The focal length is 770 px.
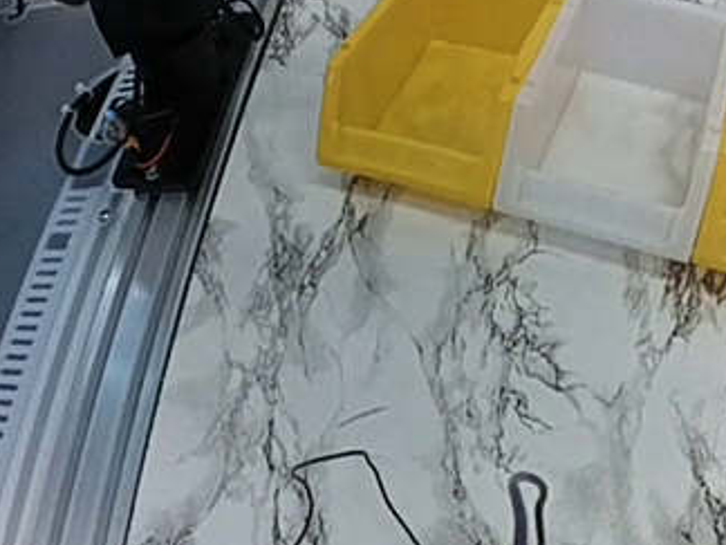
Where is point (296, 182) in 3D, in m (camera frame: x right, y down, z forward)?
(-0.045, -0.060, 0.522)

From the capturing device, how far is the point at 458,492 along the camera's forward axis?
38.1cm

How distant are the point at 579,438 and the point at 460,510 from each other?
0.241 feet

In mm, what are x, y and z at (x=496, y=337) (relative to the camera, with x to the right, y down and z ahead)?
(75, 37, 430)

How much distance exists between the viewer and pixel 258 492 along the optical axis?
39.7 cm

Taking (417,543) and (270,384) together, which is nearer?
(417,543)

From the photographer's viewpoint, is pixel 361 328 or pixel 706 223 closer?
pixel 706 223

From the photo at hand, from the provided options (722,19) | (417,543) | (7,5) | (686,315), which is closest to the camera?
(417,543)

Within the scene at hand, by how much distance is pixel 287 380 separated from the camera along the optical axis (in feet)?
1.42

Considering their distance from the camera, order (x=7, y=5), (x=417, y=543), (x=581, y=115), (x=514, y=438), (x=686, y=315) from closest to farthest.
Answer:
(x=417, y=543), (x=514, y=438), (x=686, y=315), (x=581, y=115), (x=7, y=5)

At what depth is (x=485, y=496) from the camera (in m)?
0.38

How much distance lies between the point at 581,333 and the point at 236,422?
0.20 m

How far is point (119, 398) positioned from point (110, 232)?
13.1 centimetres

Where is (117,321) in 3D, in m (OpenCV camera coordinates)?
(-0.157, 0.031, 0.478)

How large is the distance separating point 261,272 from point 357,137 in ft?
0.34

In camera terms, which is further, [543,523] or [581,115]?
[581,115]

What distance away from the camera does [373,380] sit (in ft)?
1.40

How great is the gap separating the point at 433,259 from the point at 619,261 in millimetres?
113

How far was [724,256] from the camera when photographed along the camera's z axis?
39.9 centimetres

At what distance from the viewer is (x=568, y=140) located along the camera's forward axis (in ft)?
1.67

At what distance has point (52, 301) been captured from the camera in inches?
19.46

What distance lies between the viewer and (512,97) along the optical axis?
16.92 inches

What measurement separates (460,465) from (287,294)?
150mm
